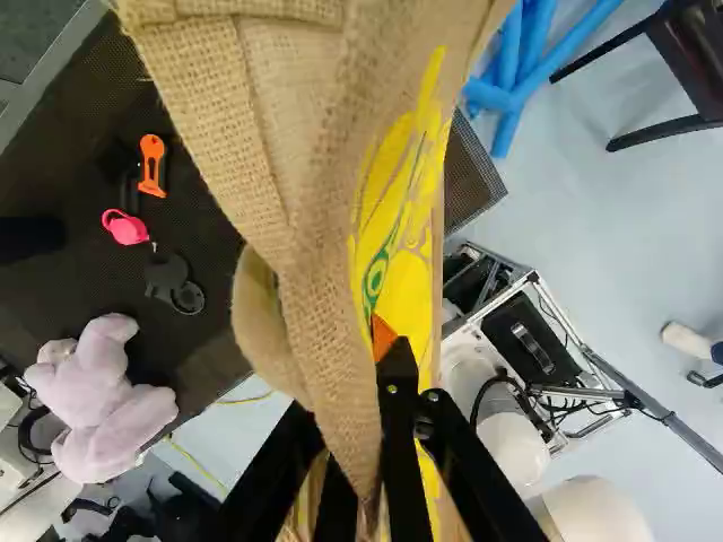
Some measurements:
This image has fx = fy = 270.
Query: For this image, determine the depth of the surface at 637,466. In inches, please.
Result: That's 60in.
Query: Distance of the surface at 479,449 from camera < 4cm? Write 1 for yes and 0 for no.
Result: 0
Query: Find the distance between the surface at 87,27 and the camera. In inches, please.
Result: Close to 16in.
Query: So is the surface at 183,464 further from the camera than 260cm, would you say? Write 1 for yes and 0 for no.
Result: 0
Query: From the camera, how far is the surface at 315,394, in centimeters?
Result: The camera is 8cm from the surface at 315,394.
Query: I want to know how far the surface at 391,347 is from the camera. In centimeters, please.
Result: About 15cm from the camera.
